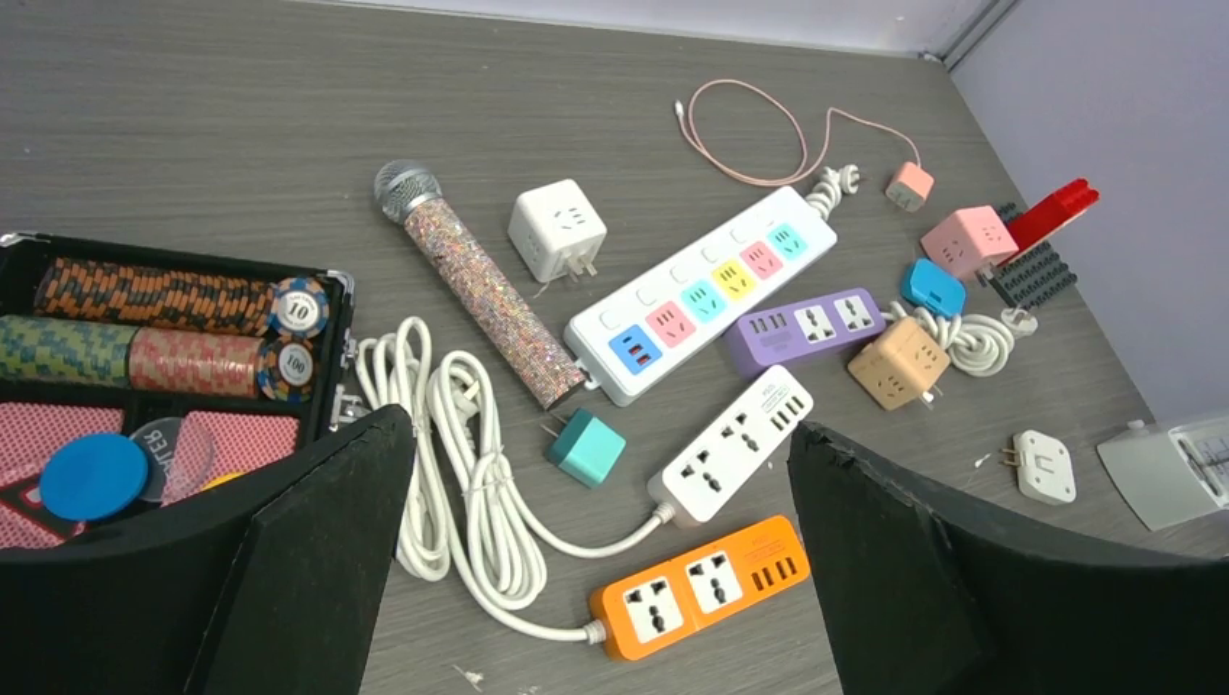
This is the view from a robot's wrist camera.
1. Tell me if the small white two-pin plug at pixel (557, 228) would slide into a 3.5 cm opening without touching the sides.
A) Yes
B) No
B)
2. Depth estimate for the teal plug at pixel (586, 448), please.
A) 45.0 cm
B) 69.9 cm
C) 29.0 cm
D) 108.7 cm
A)
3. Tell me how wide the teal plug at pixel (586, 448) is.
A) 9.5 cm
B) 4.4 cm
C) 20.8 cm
B)
